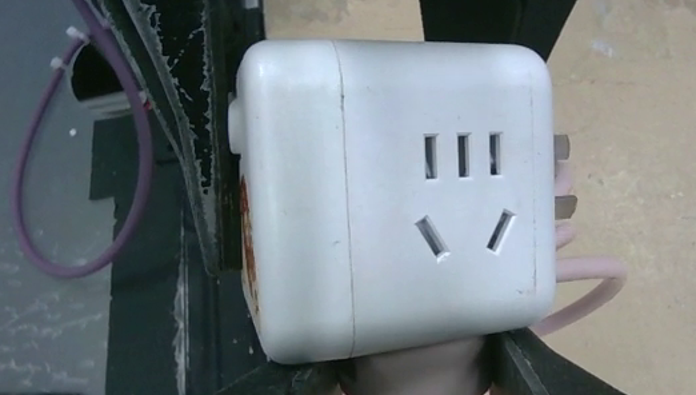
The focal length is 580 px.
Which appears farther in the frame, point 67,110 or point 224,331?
point 67,110

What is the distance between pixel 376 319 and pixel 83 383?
1.085 ft

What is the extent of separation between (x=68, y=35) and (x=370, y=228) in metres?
0.470

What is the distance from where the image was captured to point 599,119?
0.382 m

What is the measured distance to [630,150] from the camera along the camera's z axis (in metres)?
0.369

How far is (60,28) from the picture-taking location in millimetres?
499

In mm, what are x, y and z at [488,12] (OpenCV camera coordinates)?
(33, -43, 131)

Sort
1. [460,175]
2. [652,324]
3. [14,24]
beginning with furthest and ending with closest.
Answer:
1. [14,24]
2. [652,324]
3. [460,175]

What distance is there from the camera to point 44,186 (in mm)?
439

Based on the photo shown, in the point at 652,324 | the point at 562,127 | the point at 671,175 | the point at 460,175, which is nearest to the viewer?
the point at 460,175

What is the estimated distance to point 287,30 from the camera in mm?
467

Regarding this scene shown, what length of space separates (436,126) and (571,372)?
4.8cm

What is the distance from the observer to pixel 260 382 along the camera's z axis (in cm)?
9.5

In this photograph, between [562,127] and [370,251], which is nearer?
[370,251]

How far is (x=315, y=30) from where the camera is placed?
461 mm

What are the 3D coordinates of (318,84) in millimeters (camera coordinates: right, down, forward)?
(-5, -19, 97)

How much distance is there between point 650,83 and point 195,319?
34.5 centimetres

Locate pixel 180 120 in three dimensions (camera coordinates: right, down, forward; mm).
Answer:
(-32, -15, 116)

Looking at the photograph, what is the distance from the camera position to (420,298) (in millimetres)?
103

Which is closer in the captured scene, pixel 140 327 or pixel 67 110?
pixel 140 327

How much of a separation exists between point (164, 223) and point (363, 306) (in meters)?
0.331

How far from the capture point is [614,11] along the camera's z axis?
415 mm

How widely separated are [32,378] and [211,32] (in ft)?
1.148
